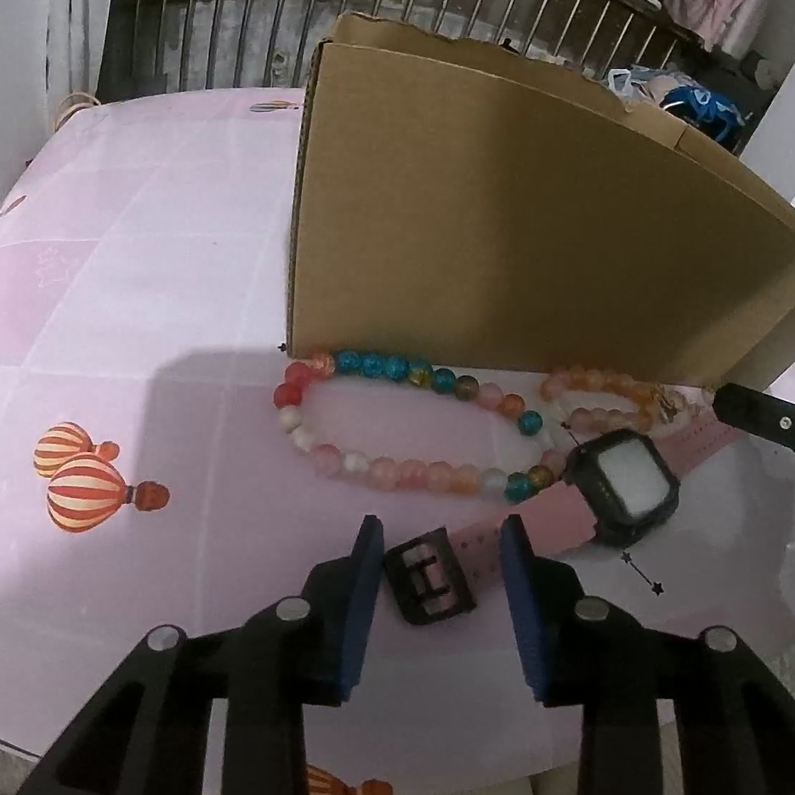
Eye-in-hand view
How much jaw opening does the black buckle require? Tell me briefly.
Around 21mm across.
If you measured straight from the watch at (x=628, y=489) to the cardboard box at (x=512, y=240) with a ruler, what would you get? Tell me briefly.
~95mm
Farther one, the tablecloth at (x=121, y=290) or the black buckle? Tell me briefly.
The tablecloth is further.
